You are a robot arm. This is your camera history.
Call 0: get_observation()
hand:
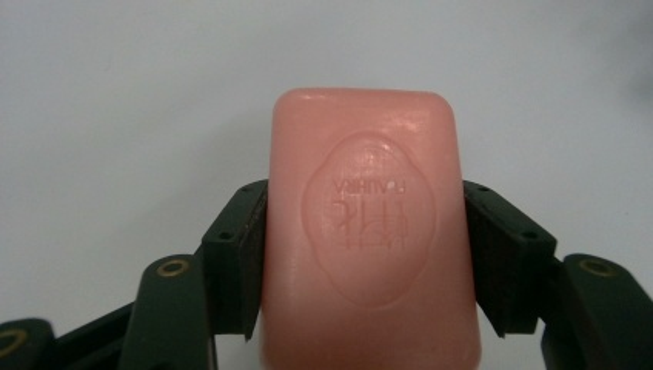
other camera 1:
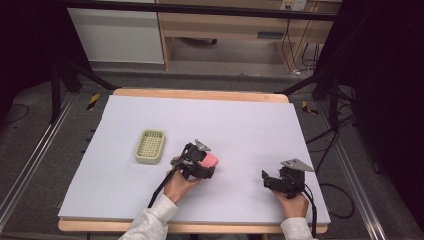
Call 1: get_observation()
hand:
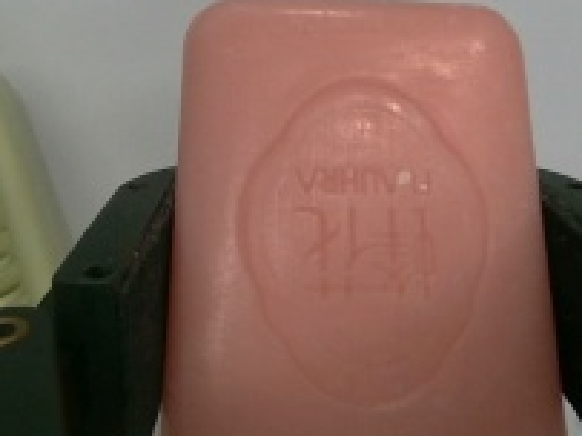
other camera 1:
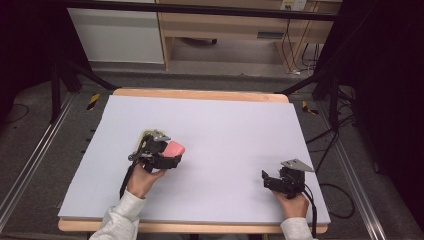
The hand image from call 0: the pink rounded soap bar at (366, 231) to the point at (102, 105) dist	5.8 inches
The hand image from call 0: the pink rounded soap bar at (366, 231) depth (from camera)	3.1 inches
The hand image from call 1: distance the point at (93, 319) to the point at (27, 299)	3.9 inches
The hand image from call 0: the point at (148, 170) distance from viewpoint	5.8 inches
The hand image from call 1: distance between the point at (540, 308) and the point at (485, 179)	0.7 inches
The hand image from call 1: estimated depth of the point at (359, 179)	3.2 inches
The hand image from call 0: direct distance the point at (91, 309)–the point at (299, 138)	4.4 inches
